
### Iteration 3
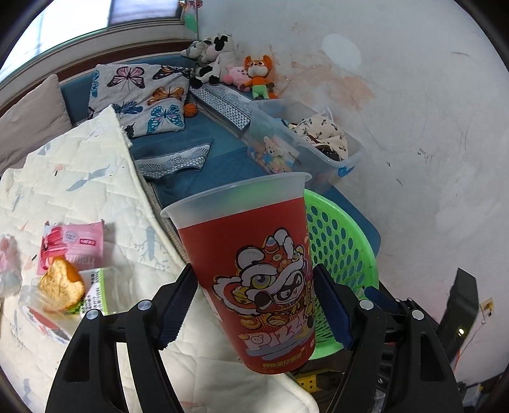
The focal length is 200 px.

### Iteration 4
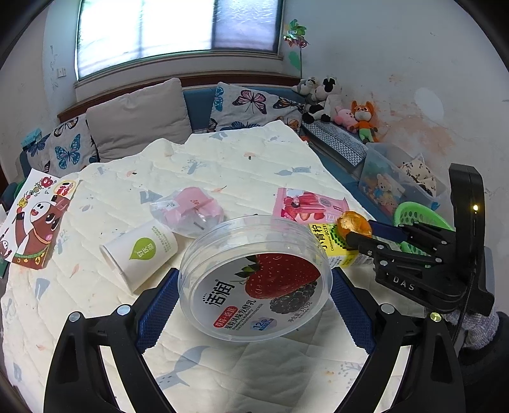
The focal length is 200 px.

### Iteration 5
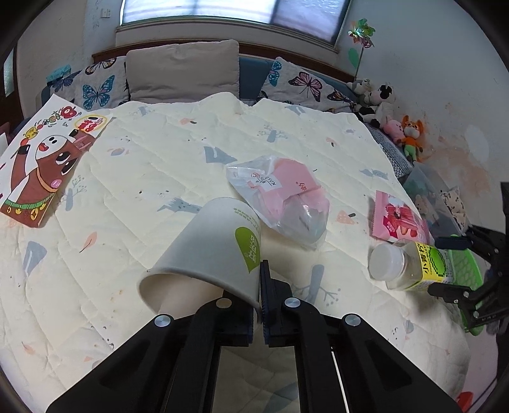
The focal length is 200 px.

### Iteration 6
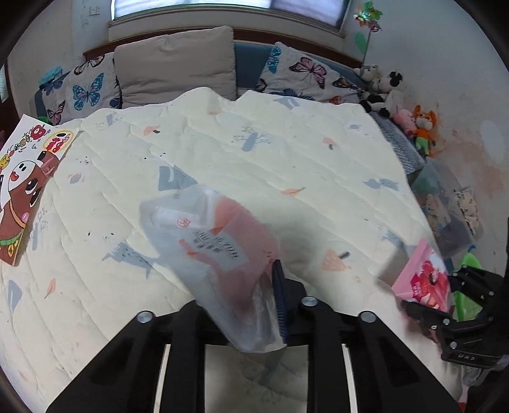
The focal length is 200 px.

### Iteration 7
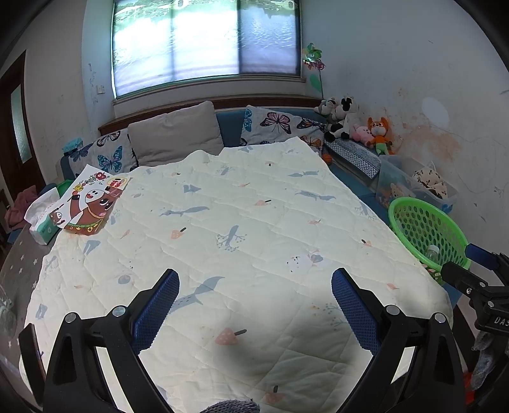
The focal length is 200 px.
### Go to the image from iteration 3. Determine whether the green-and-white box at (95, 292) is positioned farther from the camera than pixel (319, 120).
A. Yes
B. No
B. No

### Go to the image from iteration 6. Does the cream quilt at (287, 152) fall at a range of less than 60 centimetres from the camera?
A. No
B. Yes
B. Yes

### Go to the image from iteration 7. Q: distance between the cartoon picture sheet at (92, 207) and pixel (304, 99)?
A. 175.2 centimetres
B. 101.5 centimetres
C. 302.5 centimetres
A. 175.2 centimetres

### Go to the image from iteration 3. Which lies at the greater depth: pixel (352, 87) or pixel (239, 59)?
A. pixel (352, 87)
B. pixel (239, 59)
B. pixel (239, 59)

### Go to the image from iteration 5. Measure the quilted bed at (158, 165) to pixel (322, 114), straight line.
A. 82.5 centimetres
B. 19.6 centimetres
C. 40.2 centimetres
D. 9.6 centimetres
C. 40.2 centimetres

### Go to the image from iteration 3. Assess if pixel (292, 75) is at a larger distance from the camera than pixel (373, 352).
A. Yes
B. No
A. Yes

